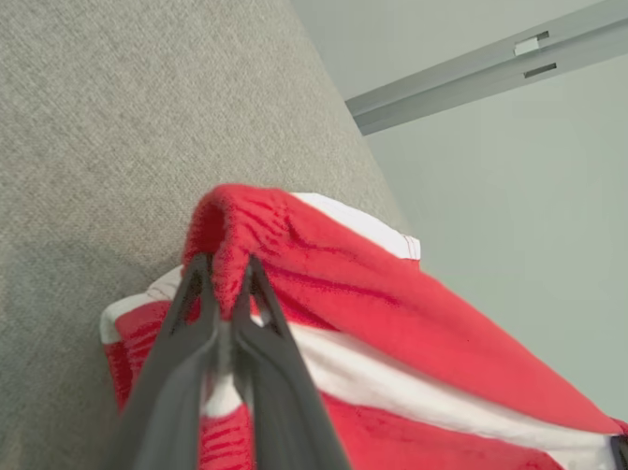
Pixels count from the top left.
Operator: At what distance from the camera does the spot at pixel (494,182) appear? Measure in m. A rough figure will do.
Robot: Estimated at 0.77 meters.
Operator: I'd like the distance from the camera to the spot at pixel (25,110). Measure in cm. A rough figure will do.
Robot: Estimated at 12 centimeters.
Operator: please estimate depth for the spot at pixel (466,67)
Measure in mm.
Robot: I'd estimate 648 millimeters.
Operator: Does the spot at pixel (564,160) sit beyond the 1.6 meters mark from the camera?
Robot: no
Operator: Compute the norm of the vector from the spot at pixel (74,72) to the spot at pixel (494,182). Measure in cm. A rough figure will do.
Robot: ~72 centimeters
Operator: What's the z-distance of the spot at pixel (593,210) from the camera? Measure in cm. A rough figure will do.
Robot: 78 centimeters or so.
